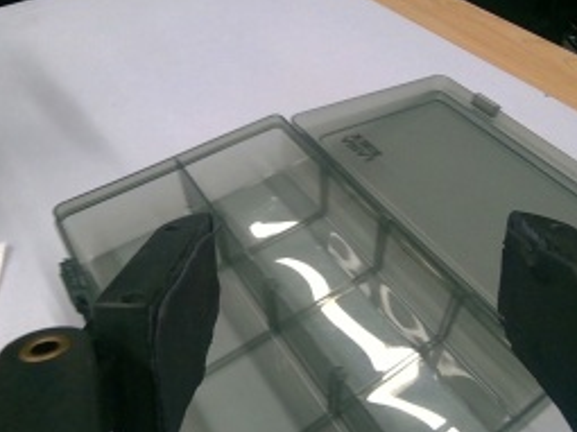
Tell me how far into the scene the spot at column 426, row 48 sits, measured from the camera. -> 0.396 m
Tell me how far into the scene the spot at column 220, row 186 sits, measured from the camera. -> 0.291 m
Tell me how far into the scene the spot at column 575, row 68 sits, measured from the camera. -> 0.398 m
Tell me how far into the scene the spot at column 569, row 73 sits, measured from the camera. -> 0.393 m
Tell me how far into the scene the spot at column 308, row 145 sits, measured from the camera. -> 0.271 m
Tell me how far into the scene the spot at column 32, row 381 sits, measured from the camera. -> 0.063 m
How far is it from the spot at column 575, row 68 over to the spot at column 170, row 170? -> 0.346 m
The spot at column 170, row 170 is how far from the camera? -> 0.265 m
